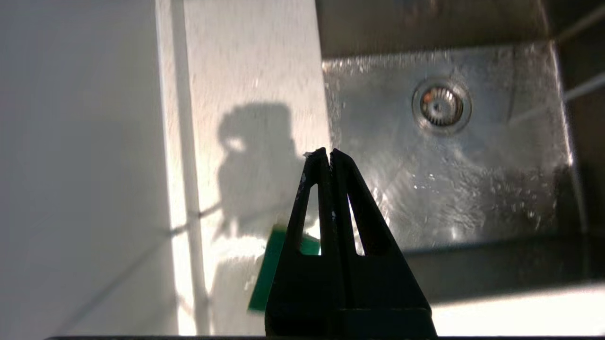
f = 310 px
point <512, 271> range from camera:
0.422m
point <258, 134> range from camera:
0.349m
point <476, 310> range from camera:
0.346m
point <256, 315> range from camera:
0.330m
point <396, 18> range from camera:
0.471m
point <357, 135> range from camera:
0.600m
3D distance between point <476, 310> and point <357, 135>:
0.356m
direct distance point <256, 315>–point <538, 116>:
0.644m
